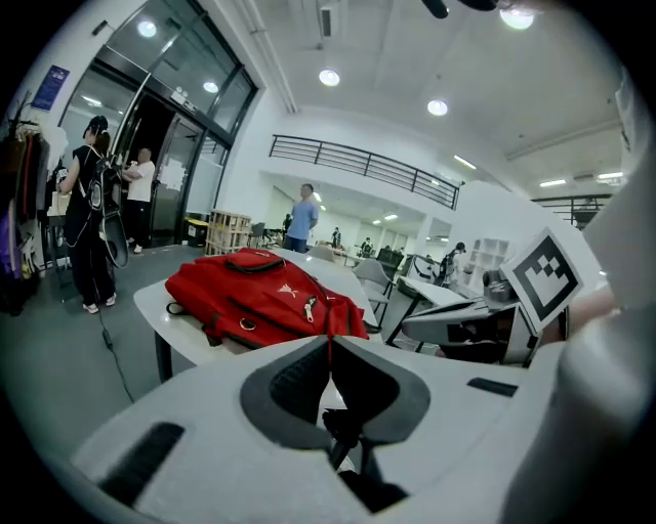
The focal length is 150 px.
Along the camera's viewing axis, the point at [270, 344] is 25.1 centimeters out.
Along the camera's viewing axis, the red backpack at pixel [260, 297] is 29.4 centimeters out.
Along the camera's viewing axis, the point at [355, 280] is 92.0 centimeters out.
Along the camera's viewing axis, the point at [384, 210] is 466.1 centimeters out.
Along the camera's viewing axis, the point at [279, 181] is 458.0 centimeters out.
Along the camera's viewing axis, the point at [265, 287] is 32.1 centimeters out.
